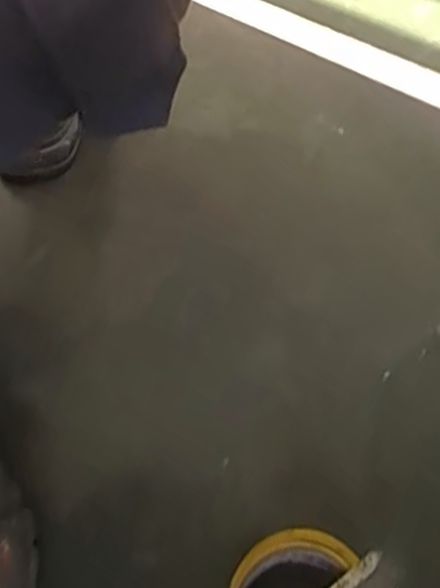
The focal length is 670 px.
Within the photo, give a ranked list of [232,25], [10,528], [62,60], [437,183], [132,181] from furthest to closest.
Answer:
[232,25], [132,181], [437,183], [10,528], [62,60]

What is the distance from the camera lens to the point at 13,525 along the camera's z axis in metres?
0.473

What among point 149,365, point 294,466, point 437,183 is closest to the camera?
point 294,466

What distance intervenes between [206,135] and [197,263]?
0.582 feet

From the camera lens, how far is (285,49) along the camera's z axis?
836 mm

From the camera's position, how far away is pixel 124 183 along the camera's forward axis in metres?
0.745

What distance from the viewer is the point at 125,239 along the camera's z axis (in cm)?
69.3

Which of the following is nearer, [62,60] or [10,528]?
[62,60]

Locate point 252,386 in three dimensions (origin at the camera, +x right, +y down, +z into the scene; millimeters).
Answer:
(28, 79, 575)

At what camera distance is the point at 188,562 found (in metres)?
0.689

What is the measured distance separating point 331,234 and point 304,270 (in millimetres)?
48

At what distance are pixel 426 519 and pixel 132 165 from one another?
0.480 meters

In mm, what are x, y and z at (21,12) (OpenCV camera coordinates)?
(-48, -68, 160)

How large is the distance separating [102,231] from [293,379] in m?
0.266

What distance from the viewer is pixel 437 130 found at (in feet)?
2.383

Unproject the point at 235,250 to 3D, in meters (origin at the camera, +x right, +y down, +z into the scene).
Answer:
(0.015, -0.043, 0.652)

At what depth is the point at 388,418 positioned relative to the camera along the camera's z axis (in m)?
0.550

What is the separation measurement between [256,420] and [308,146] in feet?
1.019

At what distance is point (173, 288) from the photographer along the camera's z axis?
64.3 cm

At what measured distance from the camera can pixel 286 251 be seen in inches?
25.15

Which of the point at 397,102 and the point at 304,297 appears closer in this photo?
the point at 304,297

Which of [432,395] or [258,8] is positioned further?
[258,8]

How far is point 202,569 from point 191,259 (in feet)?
1.044
